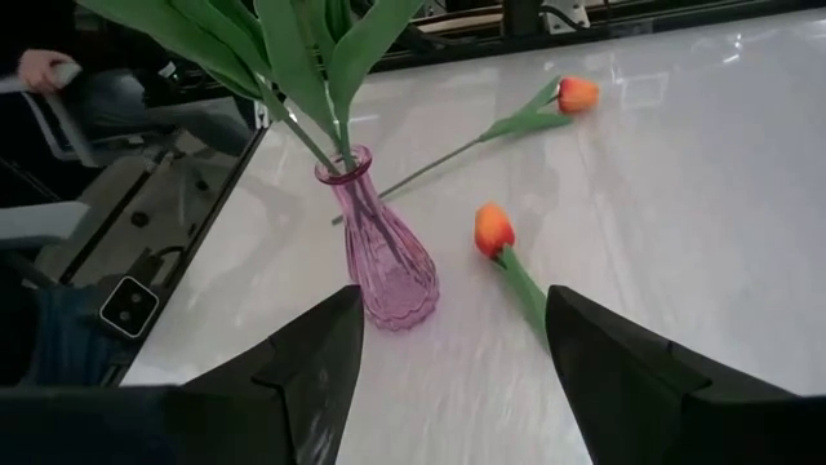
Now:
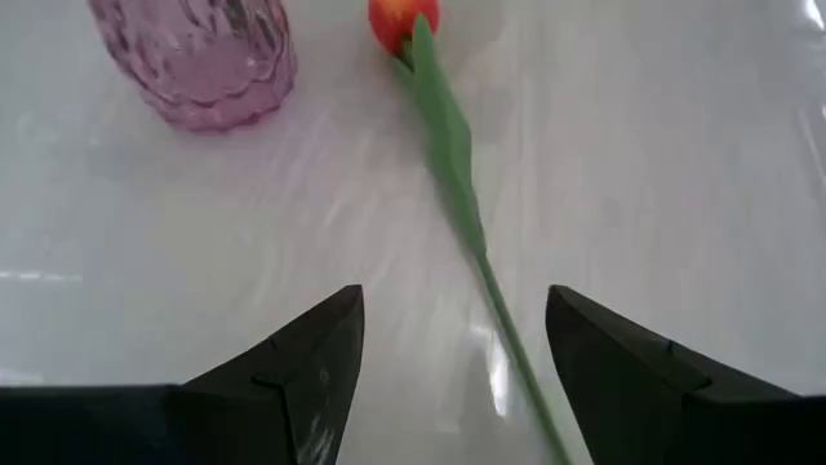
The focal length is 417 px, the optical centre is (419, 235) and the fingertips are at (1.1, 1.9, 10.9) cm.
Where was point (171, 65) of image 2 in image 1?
[385, 302]
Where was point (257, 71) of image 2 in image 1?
[424, 295]
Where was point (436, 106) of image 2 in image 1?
[522, 284]
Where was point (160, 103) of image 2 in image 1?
[379, 321]
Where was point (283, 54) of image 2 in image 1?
[435, 282]
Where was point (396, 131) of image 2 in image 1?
[503, 303]
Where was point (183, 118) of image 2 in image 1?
[389, 326]
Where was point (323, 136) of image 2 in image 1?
[461, 316]
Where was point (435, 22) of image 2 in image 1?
[512, 241]
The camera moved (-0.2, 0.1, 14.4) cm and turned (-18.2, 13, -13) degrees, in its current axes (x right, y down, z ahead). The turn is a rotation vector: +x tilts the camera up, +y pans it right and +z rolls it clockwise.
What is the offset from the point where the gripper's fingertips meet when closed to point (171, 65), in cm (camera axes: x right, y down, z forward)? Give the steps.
In image 1: (385, 302)
Lens distortion: small
Corrected for the turn = (385, 302) rotated by (18.2, -13, 13) degrees = (286, 148)
Parallax in x = 286 − 171 = 115 px
Pixels from centre = 286 − 419 = -133 px
Depth = (focal length × move right − pixels from centre × move ahead) ÷ parallax = (417 × (-0.2) − (-133) × 14.4) ÷ 115 = (-83.4 − (-1915.2)) ÷ 115 = 1831.8 ÷ 115 = 15.9 cm
Right of the camera ≈ -9.6 cm
Down from the camera ≈ -6.6 cm
From the fingertips = (right, down, depth) − fingertips = (-9.6, -6.6, 15.9) − (1.1, 1.9, 10.9) = (-10.7, -8.5, 5.0) cm
Would closing now pinch that exact spot? no
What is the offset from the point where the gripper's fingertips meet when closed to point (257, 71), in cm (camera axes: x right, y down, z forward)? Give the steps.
In image 1: (424, 295)
Lens distortion: small
Corrected for the turn = (424, 295) rotated by (18.2, -13, 13) degrees = (329, 150)
Parallax in y = 150 − 71 = 79 px
Pixels from centre = 150 − 235 = -85 px
Depth = (focal length × move down − pixels from centre × move ahead) ÷ parallax = (417 × 0.1 − (-85) × 14.4) ÷ 79 = (41.7 − (-1224)) ÷ 79 = 1265.7 ÷ 79 = 16.0 cm
Right of the camera = (x − centre x) × depth ÷ focal length = (257 − 419) × 16.0 ÷ 417 = -6.2 cm
Down from the camera = (y − centre y) × depth ÷ focal length = (71 − 235) × 16.0 ÷ 417 = -6.3 cm
From the fingertips = (right, down, depth) − fingertips = (-6.2, -6.3, 16.0) − (1.1, 1.9, 10.9) = (-7.3, -8.2, 5.1) cm
Would closing now pinch that exact spot? no
